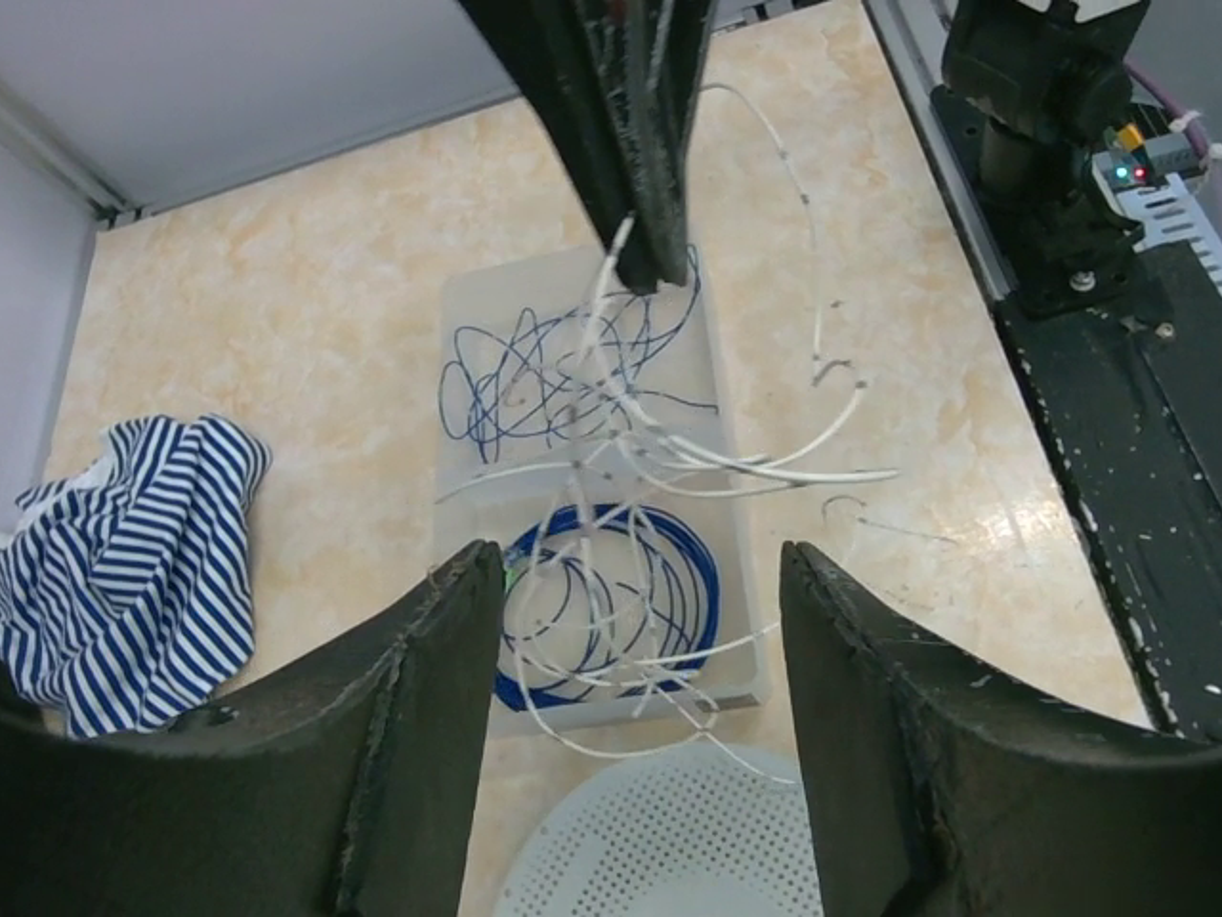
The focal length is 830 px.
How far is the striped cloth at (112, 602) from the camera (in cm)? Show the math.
Actual span ≈ 20.9 cm
Opposite edges: (41, 703), (237, 426)
Span in pixels = √((237 - 41)² + (703 - 426)²) = 339 px
Distance from the camera = focal length × actual span / span in pixels = 830 × 20.9 / 339 = 51.2 cm
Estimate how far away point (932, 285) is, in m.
0.519
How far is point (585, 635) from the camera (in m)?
0.474
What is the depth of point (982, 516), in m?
0.452
